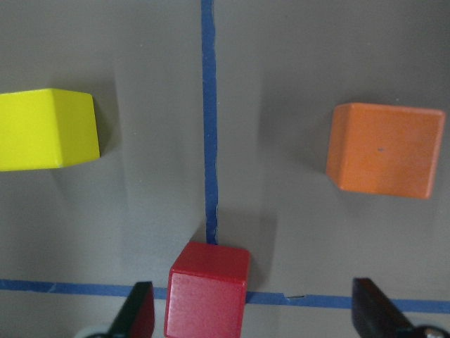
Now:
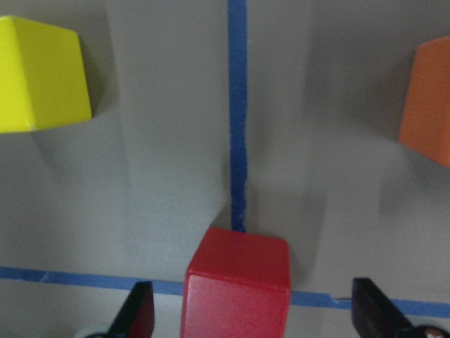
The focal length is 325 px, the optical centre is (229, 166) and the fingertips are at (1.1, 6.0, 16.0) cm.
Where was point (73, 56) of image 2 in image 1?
[89, 112]
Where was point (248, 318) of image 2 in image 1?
[216, 306]
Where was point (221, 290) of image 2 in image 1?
[196, 284]
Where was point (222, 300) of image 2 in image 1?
[197, 291]
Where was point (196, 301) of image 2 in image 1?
[177, 293]
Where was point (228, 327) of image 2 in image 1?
[201, 313]
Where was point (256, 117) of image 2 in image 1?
[224, 157]
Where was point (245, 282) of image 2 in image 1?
[213, 277]
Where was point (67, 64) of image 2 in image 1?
[84, 119]
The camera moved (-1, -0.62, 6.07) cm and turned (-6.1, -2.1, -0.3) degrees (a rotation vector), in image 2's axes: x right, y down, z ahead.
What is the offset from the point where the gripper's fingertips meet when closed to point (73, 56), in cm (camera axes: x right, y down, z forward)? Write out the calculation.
Same point in image 1: (89, 112)
Lens distortion: small
Without the rotation = (89, 112) rotated by (6.1, 2.1, 0.3) degrees = (100, 76)
Disparity in x = 100 - 73 = 27 px
Pixels from centre = 100 - 229 = -129 px
Depth = (focal length * move right - pixels from centre * move ahead) / disparity = (325 * (-1) - (-129) * 6.07) / 27 = (-325 - (-783.03)) / 27 = 458.03 / 27 = 17.0 cm
Right of the camera = (x - centre x) * depth / focal length = (73 - 229) * 17.0 / 325 = -8.2 cm
Down from the camera = (y - centre y) * depth / focal length = (56 - 166) * 17.0 / 325 = -5.8 cm
From the fingertips = (right, down, depth) - fingertips = (-8.2, -5.8, 17.0) - (1.1, 6.0, 16.0) = (-9.3, -11.8, 1.0) cm
Between the fingers? no
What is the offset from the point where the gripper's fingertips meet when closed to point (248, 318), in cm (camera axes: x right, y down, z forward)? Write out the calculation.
Same point in image 1: (216, 306)
Lens distortion: small
Without the rotation = (216, 306) rotated by (6.1, 2.1, 0.3) degrees = (228, 267)
Disparity in y = 267 - 318 = -51 px
Pixels from centre = 267 - 166 = 101 px
Depth = (focal length * move down - pixels from centre * move ahead) / disparity = (325 * (-0.62) - 101 * 6.07) / (-51) = (-201.5 - 613.07) / (-51) = -814.57 / (-51) = 16.0 cm
Right of the camera = (x - centre x) * depth / focal length = (248 - 229) * 16.0 / 325 = 0.9 cm
Down from the camera = (y - centre y) * depth / focal length = (318 - 166) * 16.0 / 325 = 7.5 cm
From the fingertips = (right, down, depth) - fingertips = (0.9, 7.5, 16.0) - (1.1, 6.0, 16.0) = (-0.2, 1.5, 0.0) cm
Between the fingers? maybe
